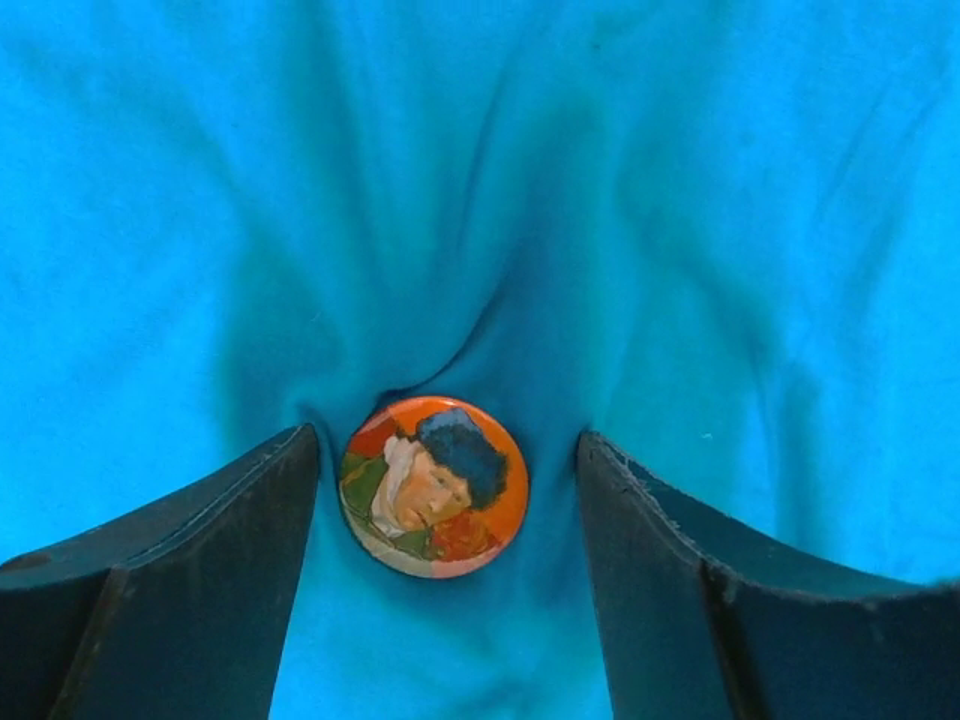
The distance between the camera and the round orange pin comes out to 5.8 in.
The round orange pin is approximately 1.7 in in width.
